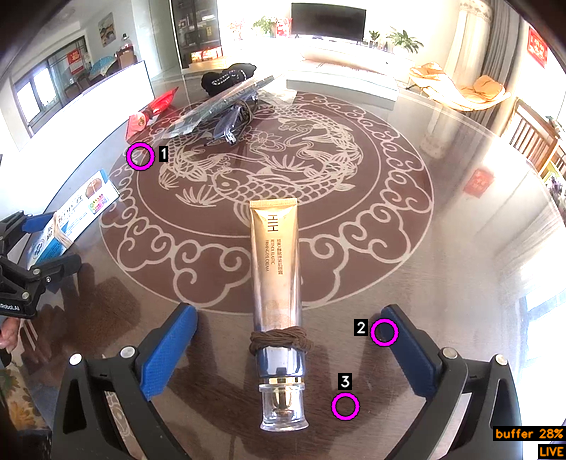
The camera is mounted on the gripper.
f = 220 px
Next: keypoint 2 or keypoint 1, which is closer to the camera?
keypoint 2
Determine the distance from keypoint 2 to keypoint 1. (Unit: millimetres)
291
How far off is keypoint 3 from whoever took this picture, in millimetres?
86
